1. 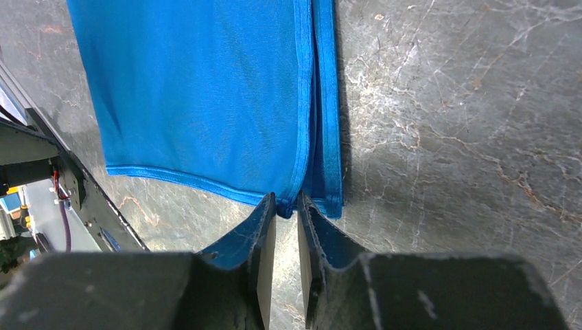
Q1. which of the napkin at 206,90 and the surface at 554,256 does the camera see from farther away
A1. the napkin at 206,90

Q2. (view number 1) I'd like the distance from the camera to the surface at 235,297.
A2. 5.2 centimetres

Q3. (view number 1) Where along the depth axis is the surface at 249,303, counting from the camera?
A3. 6.2 centimetres

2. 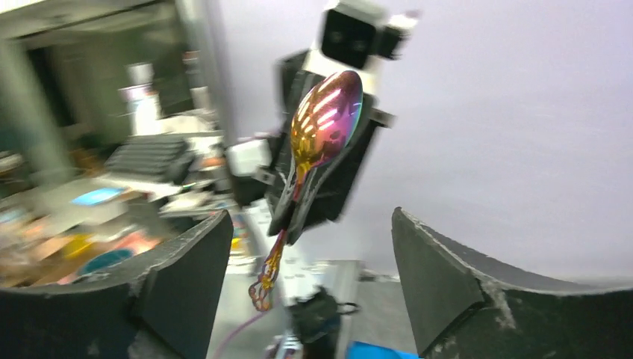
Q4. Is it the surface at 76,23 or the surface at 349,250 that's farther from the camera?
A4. the surface at 76,23

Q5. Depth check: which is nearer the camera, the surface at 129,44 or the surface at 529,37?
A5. the surface at 529,37

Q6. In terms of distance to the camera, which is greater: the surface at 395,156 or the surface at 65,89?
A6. the surface at 65,89

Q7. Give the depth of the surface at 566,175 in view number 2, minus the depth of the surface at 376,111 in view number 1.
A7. 56.0 centimetres

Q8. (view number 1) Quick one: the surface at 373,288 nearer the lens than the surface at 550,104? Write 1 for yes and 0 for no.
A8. 1

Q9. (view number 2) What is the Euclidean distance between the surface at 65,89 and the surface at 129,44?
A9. 121.2 centimetres

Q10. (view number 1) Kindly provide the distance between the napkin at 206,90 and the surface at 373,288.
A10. 18.0 centimetres

